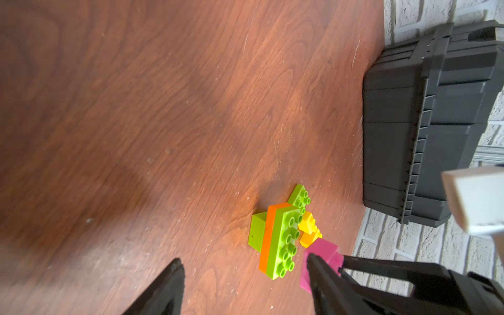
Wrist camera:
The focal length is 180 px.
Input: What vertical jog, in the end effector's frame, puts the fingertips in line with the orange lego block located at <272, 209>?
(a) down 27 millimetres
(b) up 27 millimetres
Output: a
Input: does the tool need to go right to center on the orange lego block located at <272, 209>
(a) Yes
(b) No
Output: a
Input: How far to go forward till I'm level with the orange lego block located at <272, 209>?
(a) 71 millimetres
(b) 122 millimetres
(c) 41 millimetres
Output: a
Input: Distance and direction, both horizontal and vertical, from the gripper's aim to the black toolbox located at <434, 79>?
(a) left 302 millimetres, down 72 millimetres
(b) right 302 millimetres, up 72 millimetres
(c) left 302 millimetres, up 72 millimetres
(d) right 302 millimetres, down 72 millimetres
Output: b
